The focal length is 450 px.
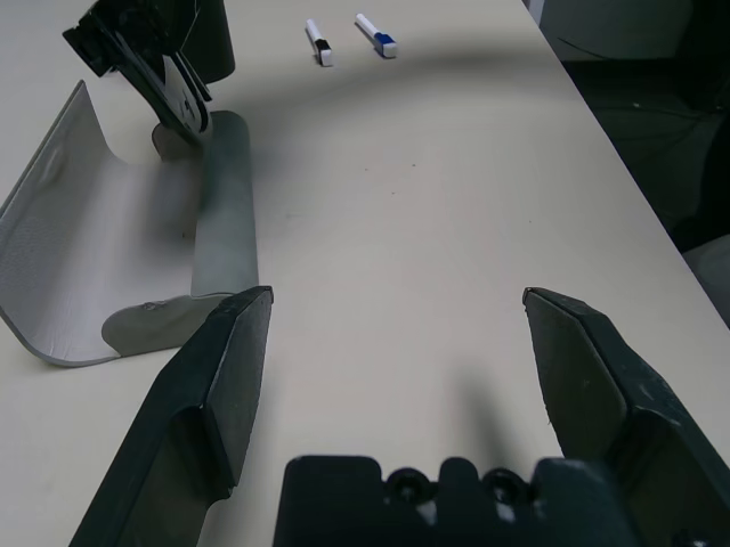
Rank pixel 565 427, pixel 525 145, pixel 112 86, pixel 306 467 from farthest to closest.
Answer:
pixel 112 86
pixel 525 145
pixel 565 427
pixel 306 467

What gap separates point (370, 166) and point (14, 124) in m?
0.277

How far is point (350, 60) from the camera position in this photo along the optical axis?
382mm

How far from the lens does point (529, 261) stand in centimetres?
19.8

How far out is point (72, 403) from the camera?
0.533 ft

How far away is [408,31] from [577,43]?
7.603 ft

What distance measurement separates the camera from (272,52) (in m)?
0.409

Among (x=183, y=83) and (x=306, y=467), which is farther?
(x=183, y=83)

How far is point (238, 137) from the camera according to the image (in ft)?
0.827

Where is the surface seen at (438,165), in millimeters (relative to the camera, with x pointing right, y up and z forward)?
(42, 62, 258)

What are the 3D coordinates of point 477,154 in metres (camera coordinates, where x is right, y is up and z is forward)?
(0.066, 0.070, 0.264)

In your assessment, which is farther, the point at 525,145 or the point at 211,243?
the point at 525,145

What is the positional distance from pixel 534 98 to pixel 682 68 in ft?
8.498

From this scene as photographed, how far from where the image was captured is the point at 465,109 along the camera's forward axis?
0.305m

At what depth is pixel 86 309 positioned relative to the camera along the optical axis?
187 mm

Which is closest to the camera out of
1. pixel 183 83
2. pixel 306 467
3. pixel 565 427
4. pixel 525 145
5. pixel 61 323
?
pixel 306 467

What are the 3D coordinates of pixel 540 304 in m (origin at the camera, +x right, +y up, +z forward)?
(0.045, -0.008, 0.115)

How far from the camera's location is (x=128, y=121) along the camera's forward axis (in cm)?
32.5

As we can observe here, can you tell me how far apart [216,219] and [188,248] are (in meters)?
0.032

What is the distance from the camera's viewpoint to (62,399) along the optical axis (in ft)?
0.538

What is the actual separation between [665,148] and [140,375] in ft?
7.120

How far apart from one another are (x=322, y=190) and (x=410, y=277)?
0.082 m
